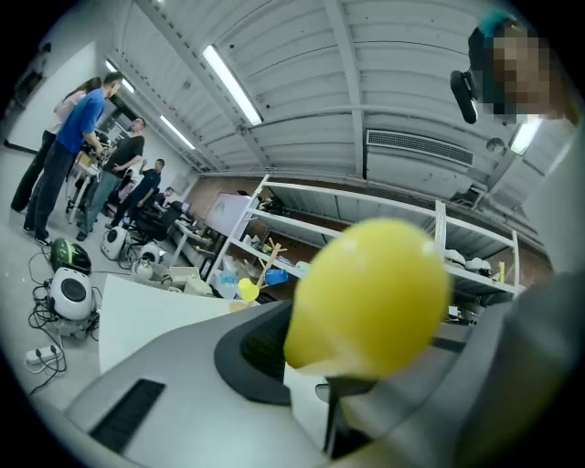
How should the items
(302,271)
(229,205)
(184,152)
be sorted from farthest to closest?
(184,152), (229,205), (302,271)

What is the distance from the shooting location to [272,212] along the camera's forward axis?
4.775ft

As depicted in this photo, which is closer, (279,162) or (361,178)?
(361,178)

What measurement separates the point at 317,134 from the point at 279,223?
59.55 inches

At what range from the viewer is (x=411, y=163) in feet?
3.96

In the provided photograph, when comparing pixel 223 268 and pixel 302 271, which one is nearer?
pixel 302 271

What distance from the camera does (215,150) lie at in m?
3.33

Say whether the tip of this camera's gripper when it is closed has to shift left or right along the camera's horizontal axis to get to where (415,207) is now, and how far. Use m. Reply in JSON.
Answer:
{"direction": "right", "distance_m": 1.009}

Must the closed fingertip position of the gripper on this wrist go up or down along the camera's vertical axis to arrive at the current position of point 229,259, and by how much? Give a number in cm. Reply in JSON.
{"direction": "down", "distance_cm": 29.5}

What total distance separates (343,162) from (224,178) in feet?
10.96

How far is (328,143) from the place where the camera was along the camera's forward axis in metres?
1.91

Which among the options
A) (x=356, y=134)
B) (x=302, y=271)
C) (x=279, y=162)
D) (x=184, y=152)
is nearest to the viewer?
(x=302, y=271)

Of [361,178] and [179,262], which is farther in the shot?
[179,262]

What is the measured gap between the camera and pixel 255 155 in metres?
2.64

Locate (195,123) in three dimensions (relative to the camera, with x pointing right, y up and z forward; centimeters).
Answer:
(-246.5, 267.3, 243.6)

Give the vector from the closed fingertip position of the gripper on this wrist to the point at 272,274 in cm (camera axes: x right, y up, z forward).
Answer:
(-9.6, -11.8, 42.4)

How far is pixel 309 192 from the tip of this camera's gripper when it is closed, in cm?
149.3

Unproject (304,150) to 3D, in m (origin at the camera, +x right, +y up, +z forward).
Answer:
(0.175, 1.462, 2.260)

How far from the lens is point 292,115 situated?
1589 mm

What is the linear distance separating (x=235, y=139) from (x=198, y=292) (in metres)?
3.10

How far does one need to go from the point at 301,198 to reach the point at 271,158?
1.72 meters

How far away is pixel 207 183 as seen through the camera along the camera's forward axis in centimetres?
412.0

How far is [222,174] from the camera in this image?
3665 mm

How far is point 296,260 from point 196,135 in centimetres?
423.7

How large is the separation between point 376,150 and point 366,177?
0.46 meters

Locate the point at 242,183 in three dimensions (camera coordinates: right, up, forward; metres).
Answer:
(-1.292, 1.203, 3.189)

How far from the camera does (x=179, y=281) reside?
4.258ft
